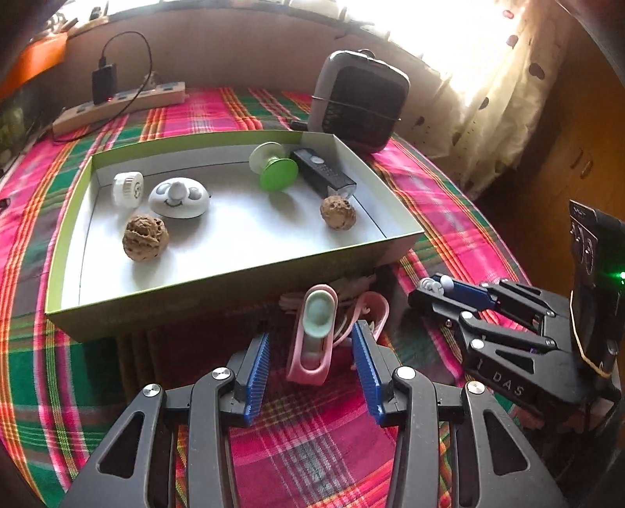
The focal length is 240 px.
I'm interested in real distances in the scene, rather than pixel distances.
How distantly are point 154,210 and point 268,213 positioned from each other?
84 millimetres

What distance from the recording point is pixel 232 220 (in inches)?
6.40

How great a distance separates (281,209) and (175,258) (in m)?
0.09

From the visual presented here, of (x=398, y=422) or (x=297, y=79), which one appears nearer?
(x=398, y=422)

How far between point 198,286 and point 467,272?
0.807ft

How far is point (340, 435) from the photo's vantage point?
0.333 ft

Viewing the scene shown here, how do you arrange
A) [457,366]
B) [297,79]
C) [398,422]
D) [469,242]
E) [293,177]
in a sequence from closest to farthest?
[398,422], [457,366], [293,177], [469,242], [297,79]

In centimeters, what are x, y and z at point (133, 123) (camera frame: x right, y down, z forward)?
(-24.4, -19.4, 21.7)

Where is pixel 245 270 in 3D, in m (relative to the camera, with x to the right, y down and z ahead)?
(-0.029, 0.002, 0.101)

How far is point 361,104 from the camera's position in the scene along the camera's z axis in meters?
0.24

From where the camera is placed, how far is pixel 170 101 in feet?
0.87

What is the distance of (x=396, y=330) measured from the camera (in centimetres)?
15.1

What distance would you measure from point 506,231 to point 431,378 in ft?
2.85

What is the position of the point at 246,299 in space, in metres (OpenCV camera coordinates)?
(-0.034, 0.018, 0.121)

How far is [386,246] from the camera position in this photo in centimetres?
15.0

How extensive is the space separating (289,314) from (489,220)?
0.93m

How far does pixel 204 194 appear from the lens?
5.88 inches

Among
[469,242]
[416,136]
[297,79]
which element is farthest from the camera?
[416,136]

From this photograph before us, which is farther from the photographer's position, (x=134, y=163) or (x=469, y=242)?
(x=469, y=242)

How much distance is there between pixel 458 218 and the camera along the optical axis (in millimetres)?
286

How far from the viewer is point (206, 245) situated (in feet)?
0.47

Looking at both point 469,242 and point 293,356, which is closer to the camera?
point 293,356

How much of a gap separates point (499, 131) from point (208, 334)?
93.0 centimetres
